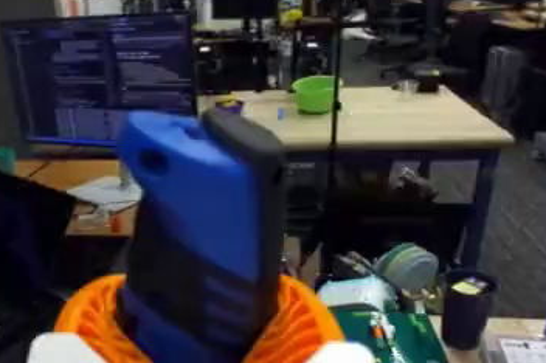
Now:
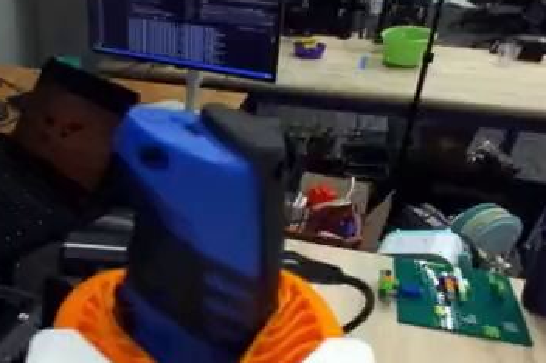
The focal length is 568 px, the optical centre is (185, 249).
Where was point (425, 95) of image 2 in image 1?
[340, 139]
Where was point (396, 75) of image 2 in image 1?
[311, 122]
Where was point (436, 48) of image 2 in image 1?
[343, 94]
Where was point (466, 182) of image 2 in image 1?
[391, 212]
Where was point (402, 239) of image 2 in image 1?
[333, 291]
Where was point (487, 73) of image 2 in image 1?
[392, 110]
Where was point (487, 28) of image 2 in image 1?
[391, 57]
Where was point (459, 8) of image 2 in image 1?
[364, 40]
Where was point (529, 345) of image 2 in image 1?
out of view
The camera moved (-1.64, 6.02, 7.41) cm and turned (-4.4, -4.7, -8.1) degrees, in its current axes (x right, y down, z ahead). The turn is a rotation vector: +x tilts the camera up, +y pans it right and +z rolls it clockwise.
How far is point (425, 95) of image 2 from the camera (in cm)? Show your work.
Same point in image 1: (340, 139)
Lens distortion: small
Without the rotation = (340, 139) rotated by (4.4, 4.7, 8.1) degrees = (412, 117)
Disparity in y = 117 - 95 = 22 px
Pixels from centre = 117 - 249 = -132 px
Depth = (focal length × move down - pixels from centre × move ahead) / disparity = (568 × 6.02 - (-132) × 7.41) / 22 = (3419.36 - (-978.12)) / 22 = 4397.48 / 22 = 199.9 cm
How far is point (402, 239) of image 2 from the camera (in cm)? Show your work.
Same point in image 1: (333, 291)
Lens distortion: small
Without the rotation = (333, 291) rotated by (4.4, 4.7, 8.1) degrees = (379, 272)
Disparity in y = 272 - 239 = 33 px
Pixels from centre = 272 - 249 = 23 px
Depth = (focal length × move down - pixels from centre × move ahead) / disparity = (568 × 6.02 - 23 × 7.41) / 33 = (3419.36 - 170.43) / 33 = 3248.93 / 33 = 98.5 cm
